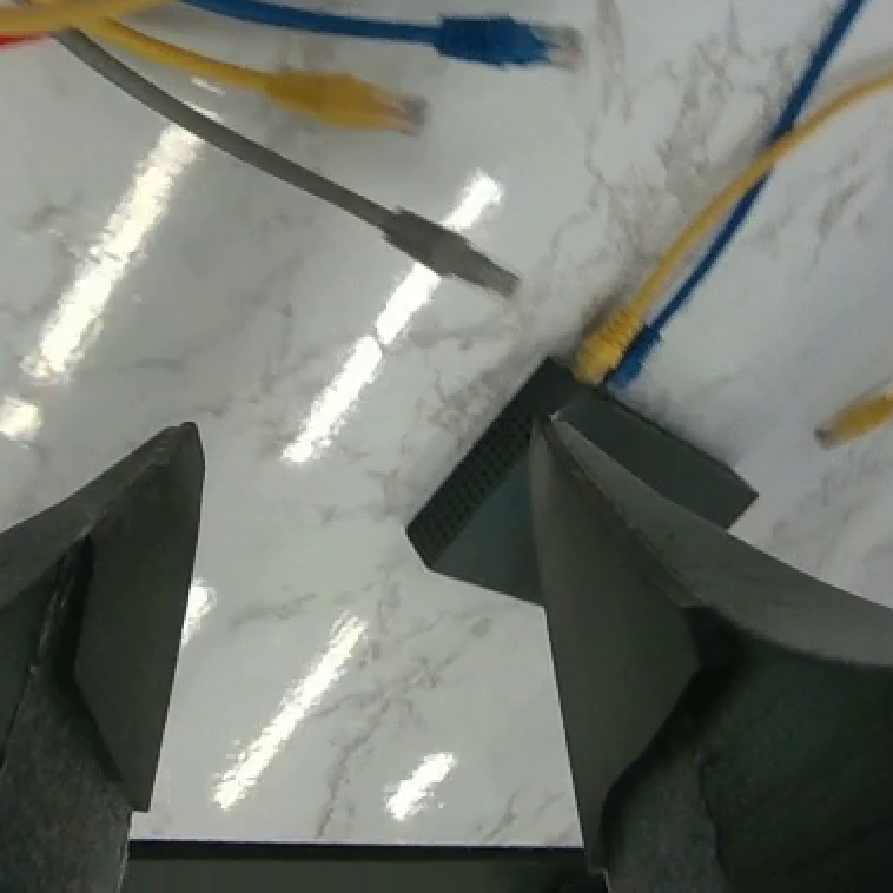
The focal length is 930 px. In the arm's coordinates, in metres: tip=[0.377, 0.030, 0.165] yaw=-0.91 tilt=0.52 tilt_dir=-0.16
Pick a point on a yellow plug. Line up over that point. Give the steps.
Yellow plug: at (335, 97)
Going straight down, the gripper lands at: (161, 147)
Gap right in the image ≈ 0.043 m
Gap up in the image ≈ 0.018 m
Image right, in the arm's axes = (cos(yaw), sin(yaw)) = (cos(-0.91), sin(-0.91)) = (0.614, -0.790)
Image up, in the arm's axes = (-sin(yaw), cos(yaw)) = (0.790, 0.614)
Move = gap right * image right + gap up * image up = 0.043 * (0.614, -0.790) + 0.018 * (0.790, 0.614) = (0.041, -0.023) m
Target = tip + move = (0.377, 0.030) + (0.041, -0.023) = (0.418, 0.007) m
Distance to move = sqrt(0.041^2 + (-0.023)^2) = 0.047 m
Already lined up (within 0.02 m)? 0.047 >= 0.02, so no
